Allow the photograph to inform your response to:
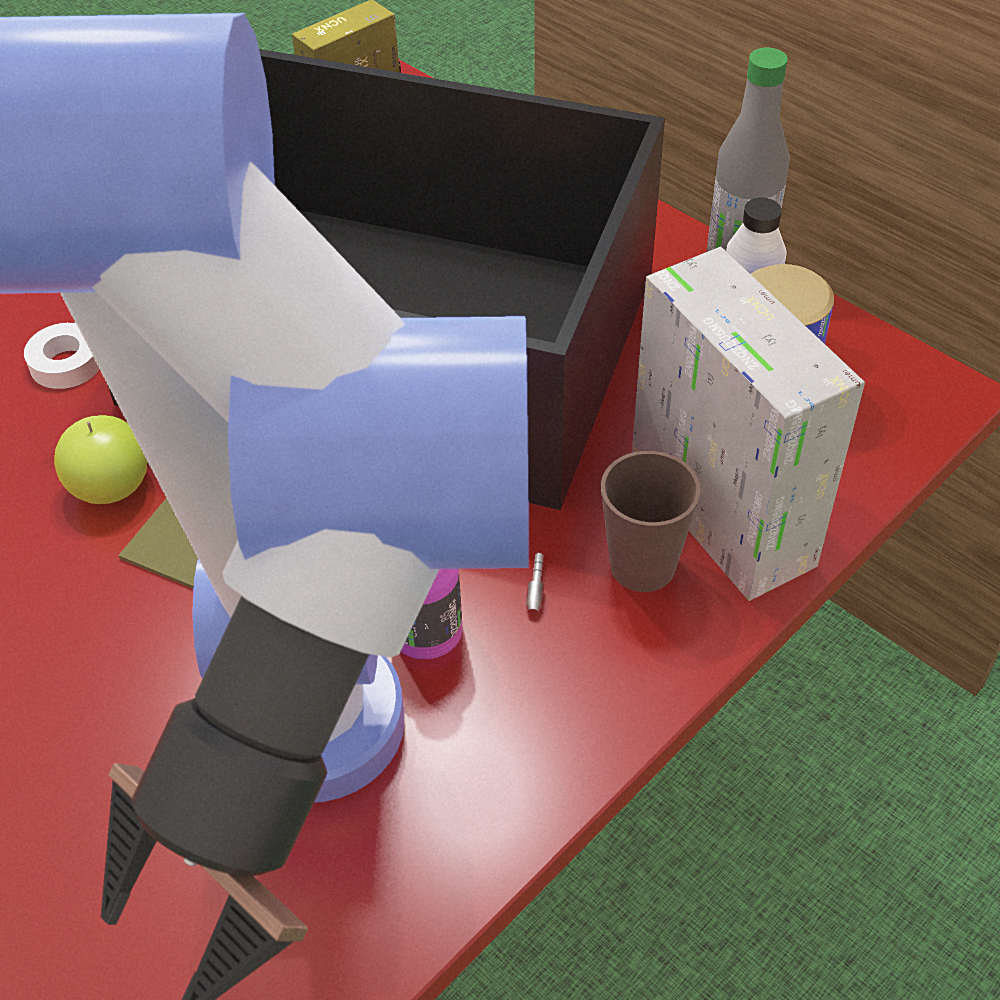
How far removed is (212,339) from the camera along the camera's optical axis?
0.469 metres

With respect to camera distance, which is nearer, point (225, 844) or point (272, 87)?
point (225, 844)

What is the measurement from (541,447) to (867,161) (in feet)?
2.213

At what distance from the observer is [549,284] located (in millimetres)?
1270

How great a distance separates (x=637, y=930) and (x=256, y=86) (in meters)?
1.400

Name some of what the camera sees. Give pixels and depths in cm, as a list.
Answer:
- box [744,416]: 93.1 cm

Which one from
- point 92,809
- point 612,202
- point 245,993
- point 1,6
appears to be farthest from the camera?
point 1,6

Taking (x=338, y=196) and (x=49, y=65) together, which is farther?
(x=338, y=196)

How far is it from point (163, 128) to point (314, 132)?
2.826 ft

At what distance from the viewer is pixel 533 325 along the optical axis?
1.234 meters

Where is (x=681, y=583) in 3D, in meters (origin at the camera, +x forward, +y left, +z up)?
(1.048, -0.138, -0.064)

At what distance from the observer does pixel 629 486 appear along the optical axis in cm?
102.9

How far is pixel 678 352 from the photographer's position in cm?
97.9

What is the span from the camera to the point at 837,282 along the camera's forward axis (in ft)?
5.382

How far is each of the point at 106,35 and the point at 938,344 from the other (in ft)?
4.259

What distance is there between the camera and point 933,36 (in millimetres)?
1359

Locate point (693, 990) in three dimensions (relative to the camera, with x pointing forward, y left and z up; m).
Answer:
(1.645, -0.231, -0.586)

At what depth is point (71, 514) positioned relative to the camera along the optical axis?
110.4 centimetres
